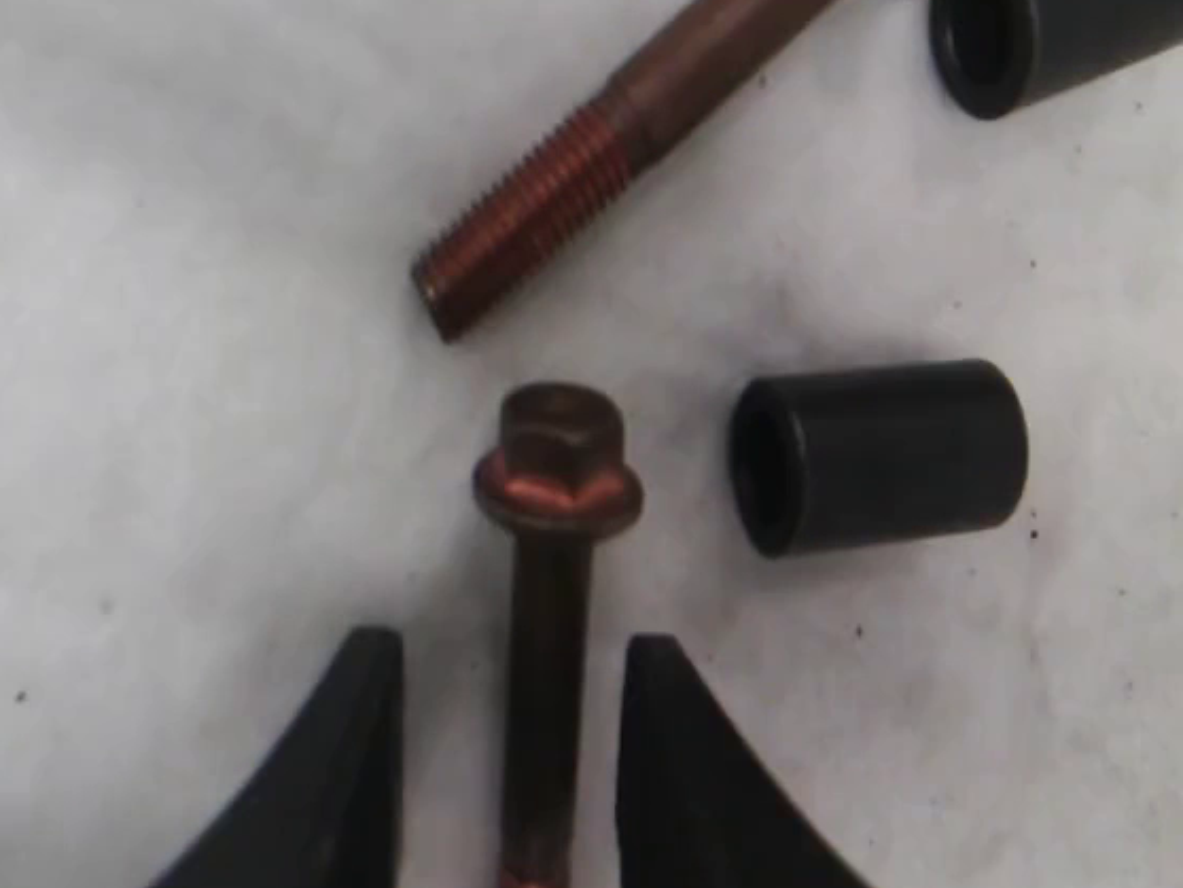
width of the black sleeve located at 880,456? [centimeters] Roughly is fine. 2 centimeters
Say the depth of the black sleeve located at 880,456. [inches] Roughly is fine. 4 inches
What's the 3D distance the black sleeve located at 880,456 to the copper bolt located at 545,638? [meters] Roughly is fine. 0.04 meters
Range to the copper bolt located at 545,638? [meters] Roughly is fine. 0.11 meters
